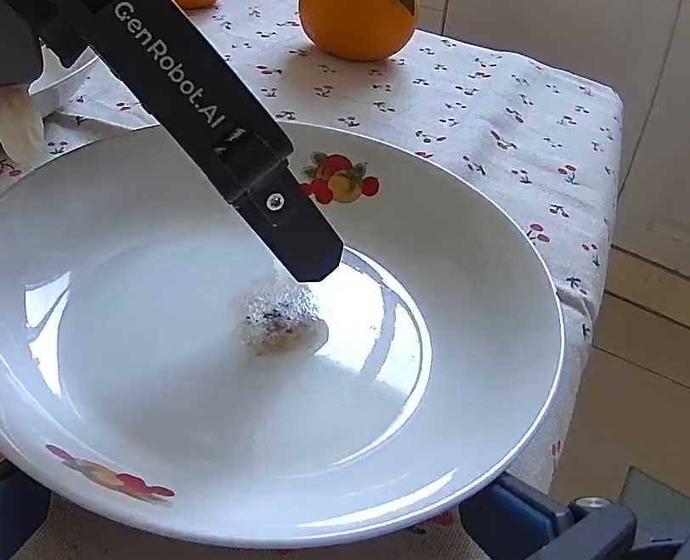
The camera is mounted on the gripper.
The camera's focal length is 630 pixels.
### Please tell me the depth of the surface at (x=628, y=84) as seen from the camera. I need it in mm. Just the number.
936

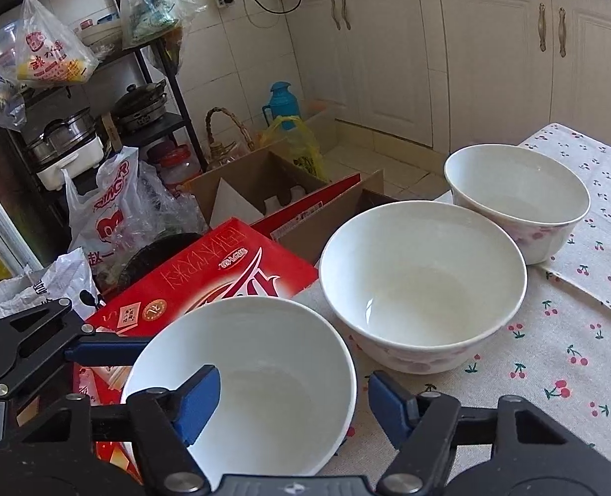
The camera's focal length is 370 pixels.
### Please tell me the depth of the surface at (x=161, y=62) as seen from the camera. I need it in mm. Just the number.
1045

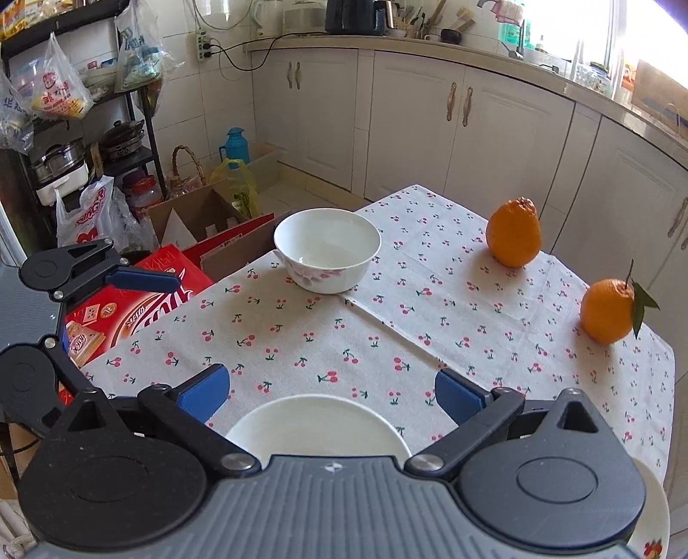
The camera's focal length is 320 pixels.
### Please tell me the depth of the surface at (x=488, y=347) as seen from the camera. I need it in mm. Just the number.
297

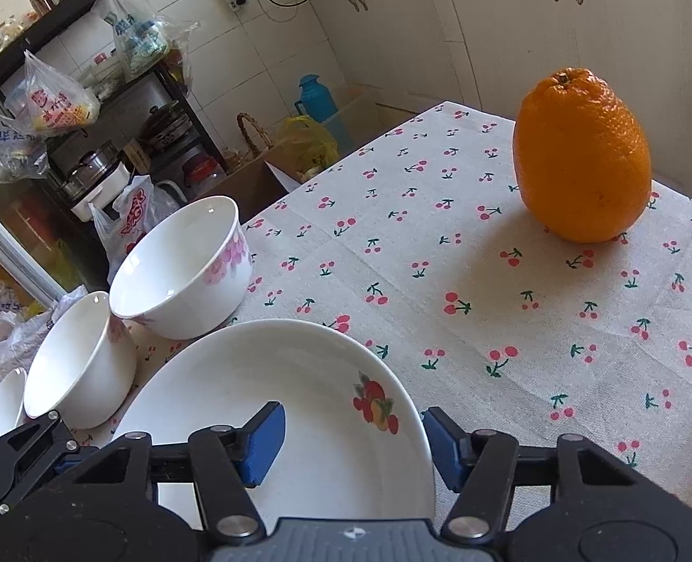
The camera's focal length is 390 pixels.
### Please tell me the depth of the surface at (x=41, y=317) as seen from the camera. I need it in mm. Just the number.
768

